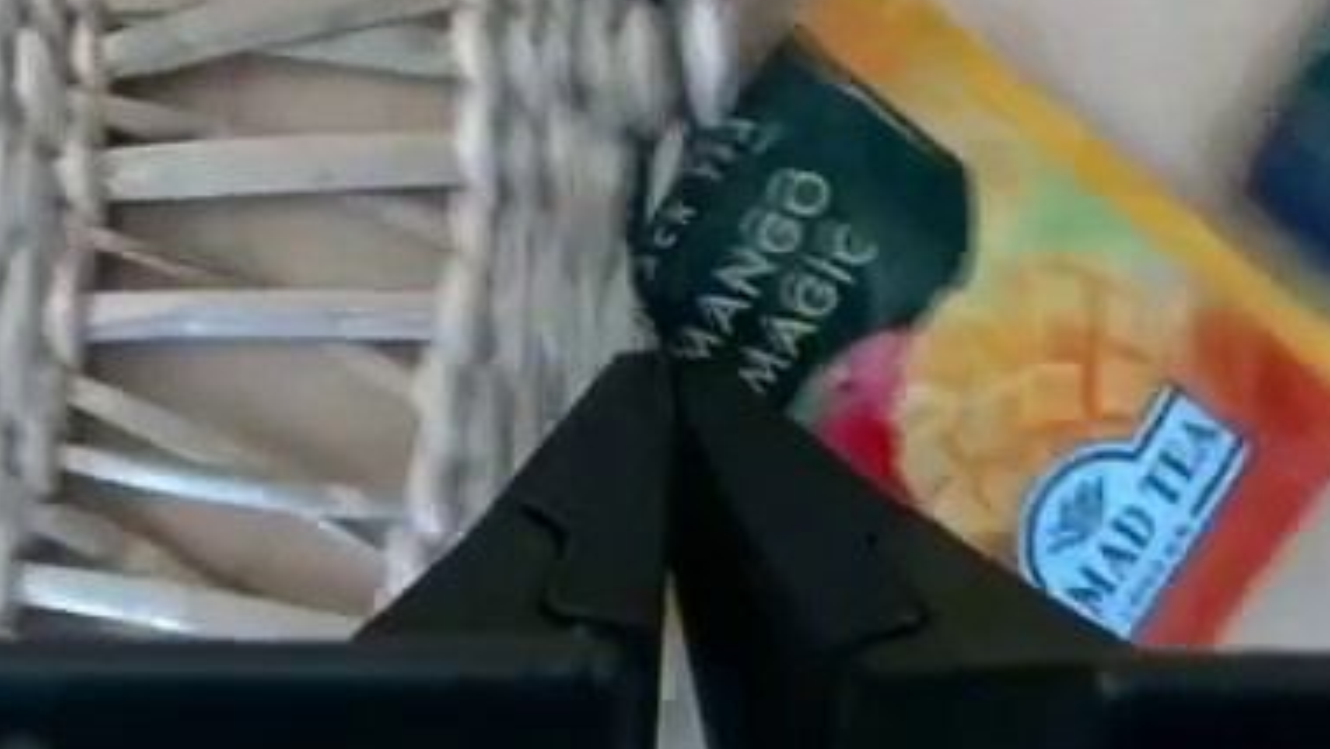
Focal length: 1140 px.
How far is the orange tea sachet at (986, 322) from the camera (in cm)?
11.6
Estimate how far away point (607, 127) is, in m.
0.113
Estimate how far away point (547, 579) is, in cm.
6.4
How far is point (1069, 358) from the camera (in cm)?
11.4
